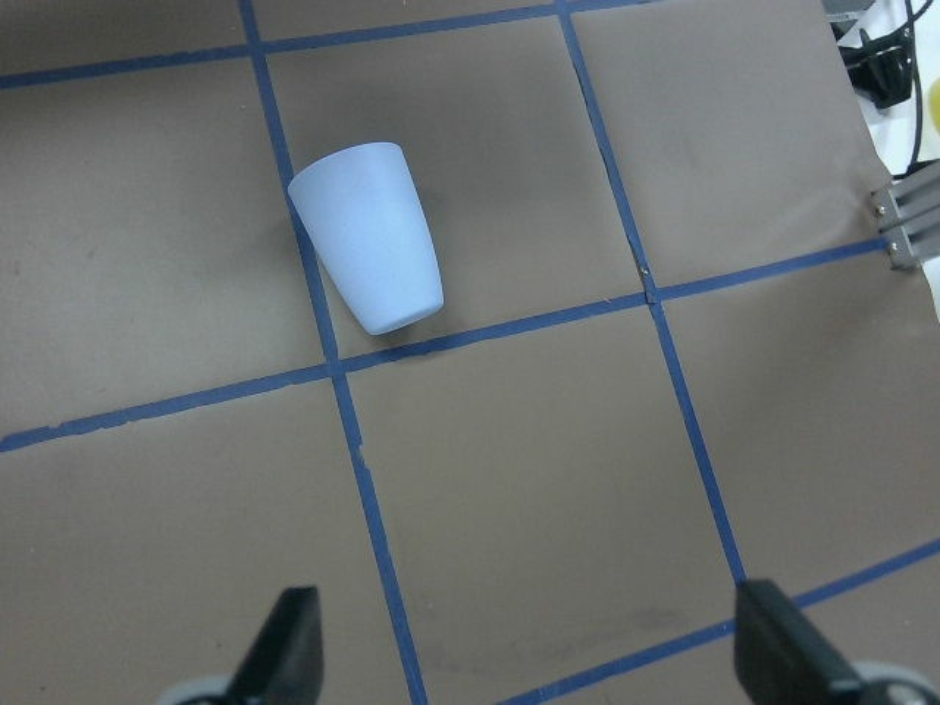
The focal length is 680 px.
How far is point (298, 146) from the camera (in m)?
0.48
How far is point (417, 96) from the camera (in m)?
0.51
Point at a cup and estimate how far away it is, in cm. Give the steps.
Position in the image: (357, 204)
Endpoints: (337, 153), (406, 325)
Size in the image = sqrt((406 - 337)^2 + (325 - 153)^2) = 185 px
Real size ≈ 11.0 cm
Depth = focal length * real size / size in the image = 680 * 11.0 / 185 = 40.4 cm
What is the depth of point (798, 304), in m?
0.53
